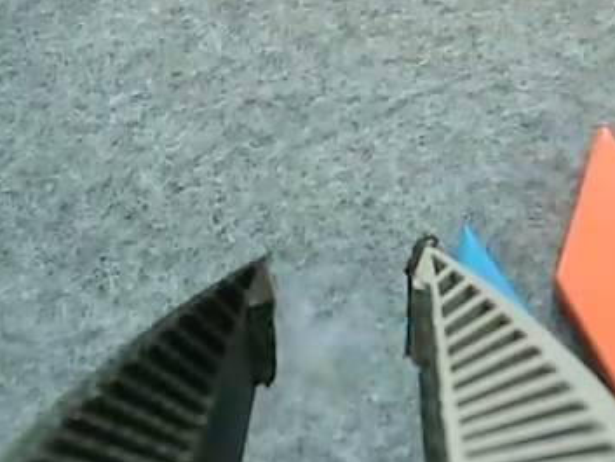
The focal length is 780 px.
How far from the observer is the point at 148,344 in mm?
110

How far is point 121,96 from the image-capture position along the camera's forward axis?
0.634ft

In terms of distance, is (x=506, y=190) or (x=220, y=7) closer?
(x=506, y=190)

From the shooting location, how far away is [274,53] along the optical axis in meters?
0.187

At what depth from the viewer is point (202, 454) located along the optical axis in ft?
0.313

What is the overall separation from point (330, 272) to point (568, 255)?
50 millimetres

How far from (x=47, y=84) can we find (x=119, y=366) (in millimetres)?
116

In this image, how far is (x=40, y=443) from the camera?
0.092m

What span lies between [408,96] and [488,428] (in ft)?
0.340

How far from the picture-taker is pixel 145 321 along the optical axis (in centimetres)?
17.8

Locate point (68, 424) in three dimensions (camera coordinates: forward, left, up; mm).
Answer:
(94, 28, -22)

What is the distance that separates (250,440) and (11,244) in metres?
0.074

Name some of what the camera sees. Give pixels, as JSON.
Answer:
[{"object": "small blue triangle", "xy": [479, 258]}]

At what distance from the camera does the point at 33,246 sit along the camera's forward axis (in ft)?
0.618

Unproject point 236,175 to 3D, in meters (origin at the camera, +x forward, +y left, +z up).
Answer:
(0.182, 0.017, 0.013)

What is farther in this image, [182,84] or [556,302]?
[182,84]

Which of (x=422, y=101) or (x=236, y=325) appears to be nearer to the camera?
(x=236, y=325)

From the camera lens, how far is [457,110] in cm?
17.4
